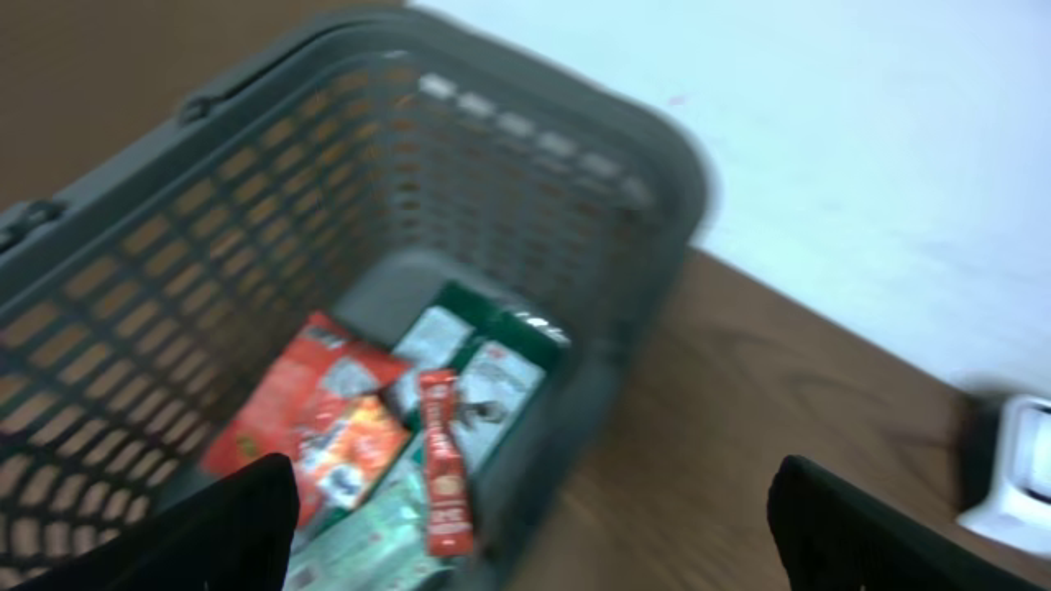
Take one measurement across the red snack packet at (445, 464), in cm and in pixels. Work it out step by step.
Physical size ≈ 15.2 cm
Edges: (441, 369), (450, 555)
Apparent size = √((450 - 441)² + (555 - 369)²) = 186 px
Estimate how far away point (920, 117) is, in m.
0.428
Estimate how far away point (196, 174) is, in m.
0.329
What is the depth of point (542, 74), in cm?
37.6
